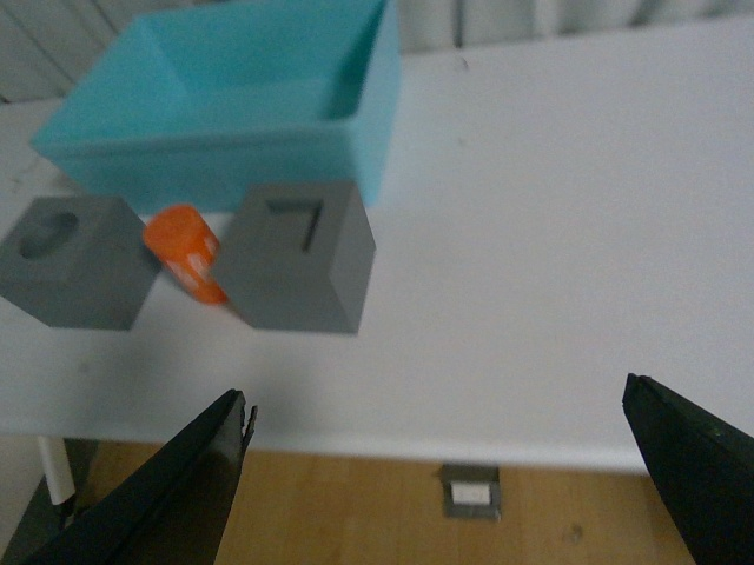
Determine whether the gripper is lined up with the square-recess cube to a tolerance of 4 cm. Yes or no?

No

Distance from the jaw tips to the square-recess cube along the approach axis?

About 21.2 cm

